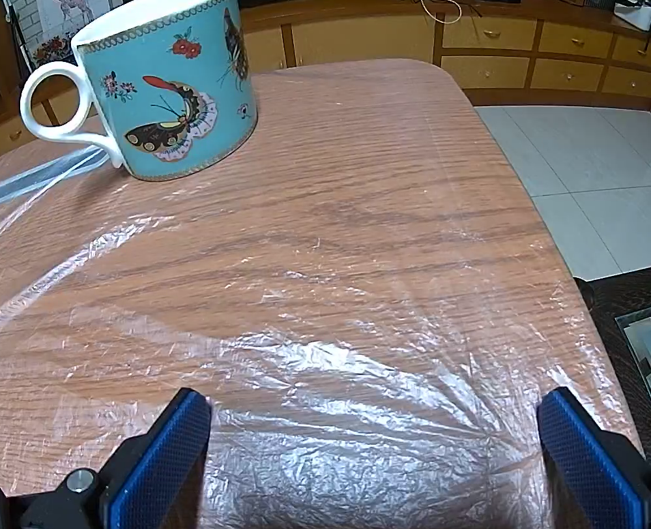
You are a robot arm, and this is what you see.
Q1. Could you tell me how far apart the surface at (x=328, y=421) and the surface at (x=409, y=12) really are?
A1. 1566 mm

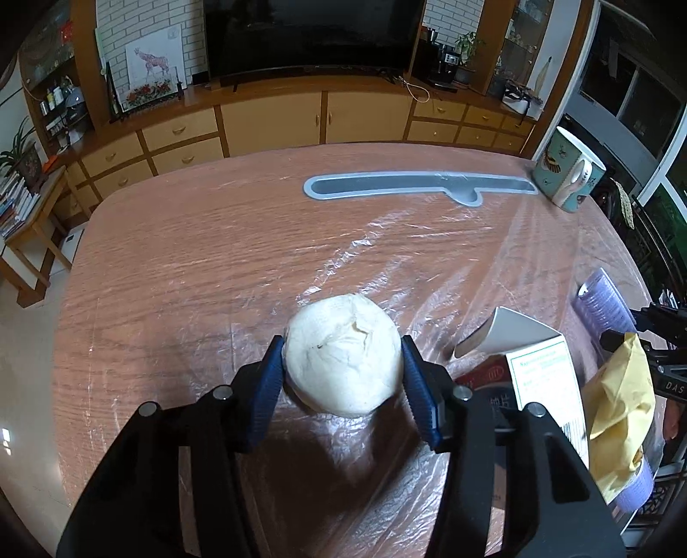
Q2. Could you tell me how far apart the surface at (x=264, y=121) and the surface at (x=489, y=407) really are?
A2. 1525 mm

